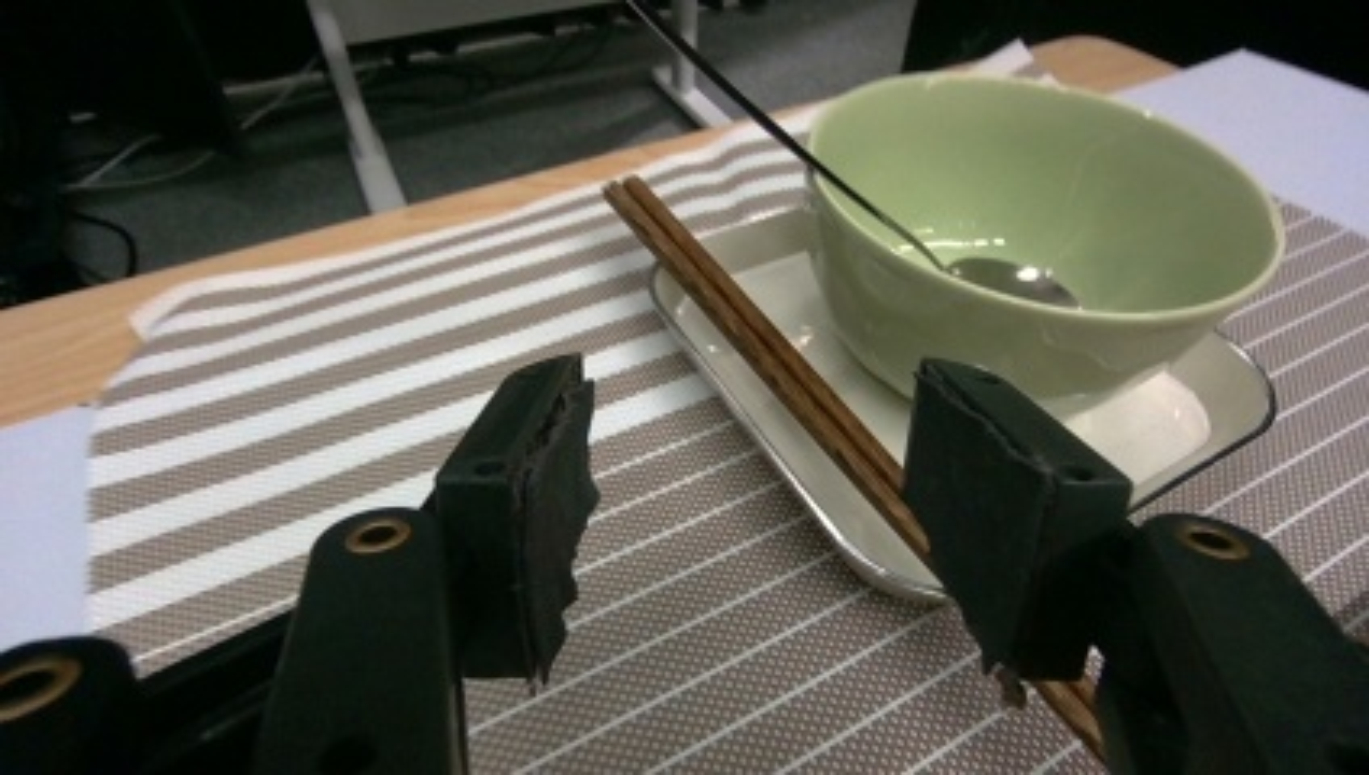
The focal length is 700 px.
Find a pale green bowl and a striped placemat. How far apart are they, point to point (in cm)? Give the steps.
Pale green bowl: at (1028, 172), depth ≈ 23.4 cm
Striped placemat: at (292, 402), depth ≈ 21.7 cm
Offset across the image ≈ 24.9 cm
Depth offset = 23.4 − 21.7 = 1.7 cm
Straight-line distance = √(offset across the image² + depth offset²) = √(24.9² + 1.7²) = 25.0 cm
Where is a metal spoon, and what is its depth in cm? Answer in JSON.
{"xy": [1005, 269], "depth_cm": 23.8}
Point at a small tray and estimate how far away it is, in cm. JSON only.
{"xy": [1189, 411], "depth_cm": 21.6}
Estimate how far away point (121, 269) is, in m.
1.252
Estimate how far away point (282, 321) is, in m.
0.246
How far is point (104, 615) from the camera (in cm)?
16.9
